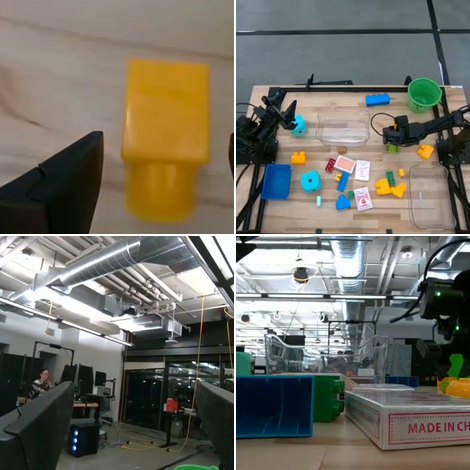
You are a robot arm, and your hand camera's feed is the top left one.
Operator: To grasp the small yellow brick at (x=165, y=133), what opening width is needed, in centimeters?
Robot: 3.2 cm
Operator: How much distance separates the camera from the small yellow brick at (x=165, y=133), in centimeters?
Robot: 10.7 cm
